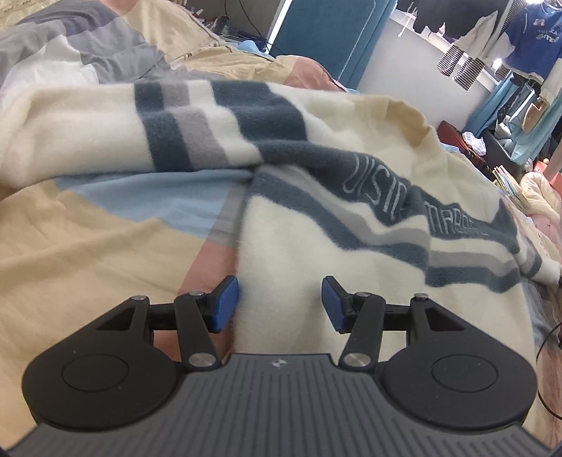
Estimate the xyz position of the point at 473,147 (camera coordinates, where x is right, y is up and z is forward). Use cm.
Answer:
(146.5, 55.9, 156.7)

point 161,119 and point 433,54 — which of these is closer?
point 161,119

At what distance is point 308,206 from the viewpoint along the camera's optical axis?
238 mm

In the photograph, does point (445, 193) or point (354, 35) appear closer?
point (445, 193)

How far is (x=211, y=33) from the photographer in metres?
0.493

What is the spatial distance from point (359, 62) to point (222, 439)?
219.5cm

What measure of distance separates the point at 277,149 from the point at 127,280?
0.186m

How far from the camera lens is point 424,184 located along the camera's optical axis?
1.282 feet

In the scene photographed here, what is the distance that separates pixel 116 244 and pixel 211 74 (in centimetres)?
35.5

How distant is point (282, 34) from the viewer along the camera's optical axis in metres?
1.042

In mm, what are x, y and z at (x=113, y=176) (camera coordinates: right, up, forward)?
(-153, 40, 205)

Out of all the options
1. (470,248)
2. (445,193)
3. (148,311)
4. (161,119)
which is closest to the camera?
(148,311)

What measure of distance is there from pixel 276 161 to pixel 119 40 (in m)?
0.399

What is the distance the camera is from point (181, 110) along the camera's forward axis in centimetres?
23.8

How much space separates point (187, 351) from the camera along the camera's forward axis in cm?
6.4

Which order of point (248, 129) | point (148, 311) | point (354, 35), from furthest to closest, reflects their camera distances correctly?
point (354, 35) → point (248, 129) → point (148, 311)

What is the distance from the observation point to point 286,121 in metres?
0.288

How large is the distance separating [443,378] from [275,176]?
223 millimetres

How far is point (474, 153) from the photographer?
4.999 ft

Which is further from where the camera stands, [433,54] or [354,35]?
[433,54]

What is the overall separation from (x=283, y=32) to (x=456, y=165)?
1.052 m

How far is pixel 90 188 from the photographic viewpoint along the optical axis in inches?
7.21

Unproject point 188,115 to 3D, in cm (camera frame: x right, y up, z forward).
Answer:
(-9.1, 10.4, 23.6)
